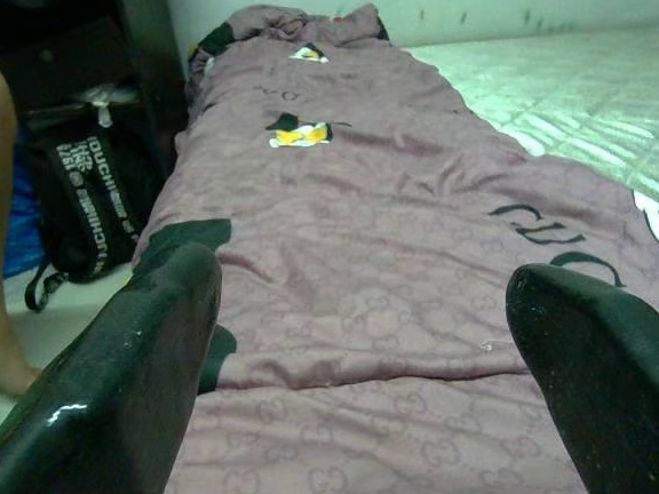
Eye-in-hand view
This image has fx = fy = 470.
[request] What distance separates the spot at (330, 15) from the black bag at (81, 191) (centimeters)?
[reply] 77.8 cm.
[request] When you look at this picture and think about how far things are from the camera, which would you say is nearer, the spot at (272, 353) or the black bag at (81, 191)?
[reply] The spot at (272, 353).
[request] How far is the spot at (201, 70) from me, looking through this camera (centimeters)?
[reply] 117.6 cm.
[request] The spot at (300, 409) and the spot at (74, 190): which of them is farther from the lens?
[reply] The spot at (74, 190).
